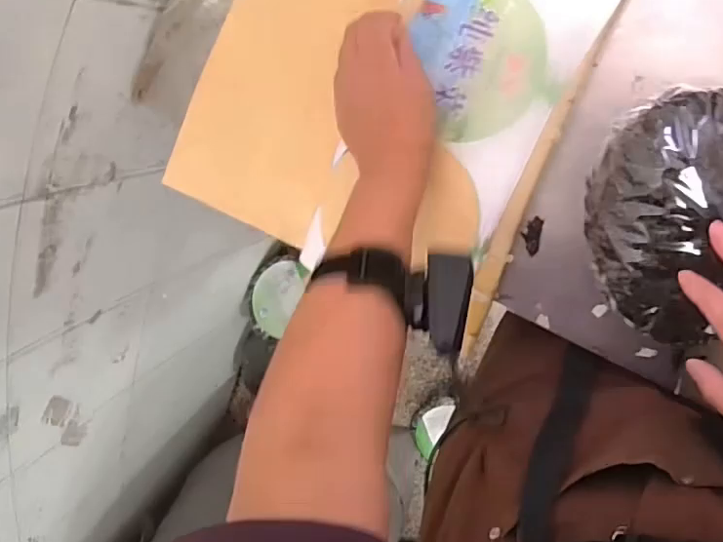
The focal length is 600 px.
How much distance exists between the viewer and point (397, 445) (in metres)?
1.34

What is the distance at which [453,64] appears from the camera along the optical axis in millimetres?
452

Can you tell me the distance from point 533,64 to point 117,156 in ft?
1.63

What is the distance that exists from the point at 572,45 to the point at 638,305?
0.676 ft

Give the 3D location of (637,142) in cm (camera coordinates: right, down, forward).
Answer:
(18.2, -8.8, 36.4)

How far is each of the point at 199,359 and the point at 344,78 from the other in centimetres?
85.7

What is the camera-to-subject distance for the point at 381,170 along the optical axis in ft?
1.37

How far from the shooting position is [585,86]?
0.45 m

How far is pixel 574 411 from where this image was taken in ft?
1.49

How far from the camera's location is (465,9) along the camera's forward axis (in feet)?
1.43

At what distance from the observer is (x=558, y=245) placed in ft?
1.62

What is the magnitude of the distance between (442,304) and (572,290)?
17.0cm

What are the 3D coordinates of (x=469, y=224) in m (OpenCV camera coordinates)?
(0.085, -0.036, 0.464)

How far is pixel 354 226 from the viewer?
41.0cm

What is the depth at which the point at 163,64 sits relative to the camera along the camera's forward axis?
598mm

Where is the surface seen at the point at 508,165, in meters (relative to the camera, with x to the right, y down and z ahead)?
(0.114, -0.084, 0.457)
